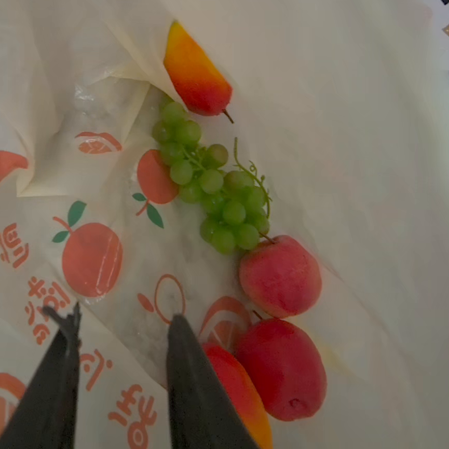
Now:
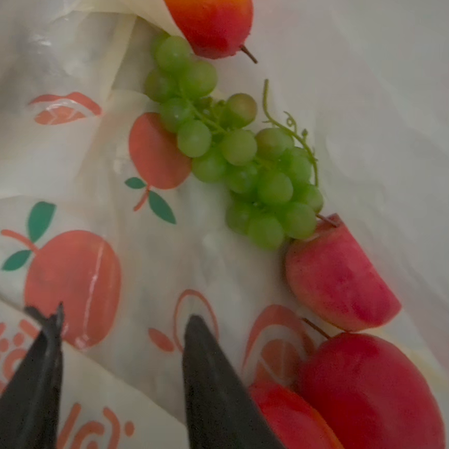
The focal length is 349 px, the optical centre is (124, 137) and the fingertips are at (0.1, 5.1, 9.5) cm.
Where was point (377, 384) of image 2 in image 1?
[288, 356]
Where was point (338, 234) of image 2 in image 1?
[274, 248]
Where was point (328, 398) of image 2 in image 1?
[253, 360]
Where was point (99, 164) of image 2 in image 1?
[116, 181]
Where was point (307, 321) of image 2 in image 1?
[249, 309]
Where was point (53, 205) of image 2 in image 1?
[85, 204]
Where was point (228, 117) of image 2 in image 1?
[208, 159]
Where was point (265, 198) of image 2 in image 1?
[226, 218]
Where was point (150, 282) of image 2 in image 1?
[141, 264]
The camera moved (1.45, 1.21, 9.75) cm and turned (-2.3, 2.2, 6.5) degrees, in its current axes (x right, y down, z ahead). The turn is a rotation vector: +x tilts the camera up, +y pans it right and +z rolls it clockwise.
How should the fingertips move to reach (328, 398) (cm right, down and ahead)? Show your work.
In image 1: (253, 360)
Lens distortion: small
Corrected for the turn = (253, 360) rotated by (2.3, -2.2, -6.5) degrees = (258, 323)
Parallax in y = 323 - 398 = -75 px
Pixels from centre = 323 - 137 = 186 px
Depth = (focal length * move down - pixels from centre * move ahead) / parallax = (349 * 1.21 - 186 * 9.75) / (-75) = (422.29 - 1813.5) / (-75) = -1391.21 / (-75) = 18.5 cm
Right of the camera ~ 10.8 cm
Down from the camera ~ 12.9 cm
From the fingertips = (right, down, depth) - fingertips = (10.8, 12.9, 18.5) - (0.1, 5.1, 9.5) = (10.7, 7.8, 9.0) cm
If I closed now, would that point be between the fingertips? no
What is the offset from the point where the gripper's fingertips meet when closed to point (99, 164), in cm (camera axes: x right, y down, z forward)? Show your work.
In image 1: (116, 181)
Lens distortion: small
Corrected for the turn = (116, 181) rotated by (2.3, -2.2, -6.5) degrees = (107, 168)
Parallax in x = 107 - 99 = 8 px, too small to triangulate
Estimated depth ~ 17.9 cm
Right of the camera = (x - centre x) * depth / focal length = (99 - 124) * 17.9 / 349 = -1.3 cm
Down from the camera = (y - centre y) * depth / focal length = (164 - 137) * 17.9 / 349 = 1.4 cm
From the fingertips = (right, down, depth) - fingertips = (-1.3, 1.4, 17.9) - (0.1, 5.1, 9.5) = (-1.4, -3.7, 8.4) cm
If I closed now, would that point be between the fingertips? no
